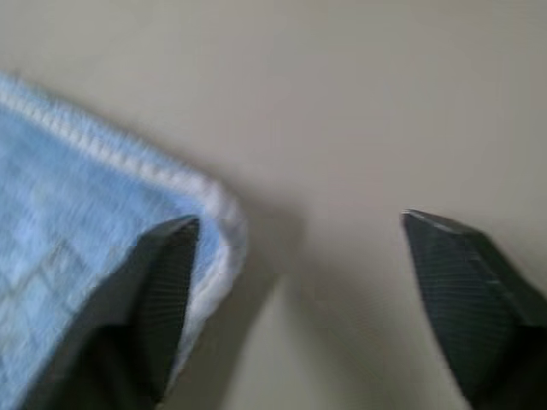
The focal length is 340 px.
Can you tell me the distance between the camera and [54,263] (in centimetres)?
13.4

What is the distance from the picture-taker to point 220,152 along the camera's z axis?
14.0cm

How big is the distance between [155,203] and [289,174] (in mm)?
52

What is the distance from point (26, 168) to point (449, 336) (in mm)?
188

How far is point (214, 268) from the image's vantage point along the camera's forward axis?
109 millimetres

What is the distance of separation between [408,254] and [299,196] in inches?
1.67

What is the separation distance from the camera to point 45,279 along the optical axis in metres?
0.132

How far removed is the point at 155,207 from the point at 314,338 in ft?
0.244

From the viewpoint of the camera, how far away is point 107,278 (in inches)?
2.55

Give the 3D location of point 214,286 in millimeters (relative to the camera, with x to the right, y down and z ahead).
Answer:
(-17, 26, 107)

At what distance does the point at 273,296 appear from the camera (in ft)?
0.368

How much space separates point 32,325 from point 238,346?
81 mm

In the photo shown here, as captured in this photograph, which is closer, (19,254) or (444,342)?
(444,342)

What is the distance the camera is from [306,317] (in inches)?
4.26

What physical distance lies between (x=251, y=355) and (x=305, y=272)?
0.031 m

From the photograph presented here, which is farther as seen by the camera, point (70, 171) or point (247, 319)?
point (70, 171)

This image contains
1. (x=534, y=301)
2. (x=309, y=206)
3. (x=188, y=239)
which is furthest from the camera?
(x=309, y=206)

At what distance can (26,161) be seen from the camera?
166 millimetres

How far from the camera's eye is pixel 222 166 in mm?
135

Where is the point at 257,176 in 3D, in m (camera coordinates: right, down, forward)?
(-0.004, -0.011, 0.130)

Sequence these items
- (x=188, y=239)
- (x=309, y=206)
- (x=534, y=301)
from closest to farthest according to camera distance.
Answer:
(x=534, y=301)
(x=188, y=239)
(x=309, y=206)

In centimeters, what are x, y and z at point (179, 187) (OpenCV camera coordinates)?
(-3.3, -0.6, 12.5)

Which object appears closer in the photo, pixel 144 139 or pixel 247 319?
pixel 247 319
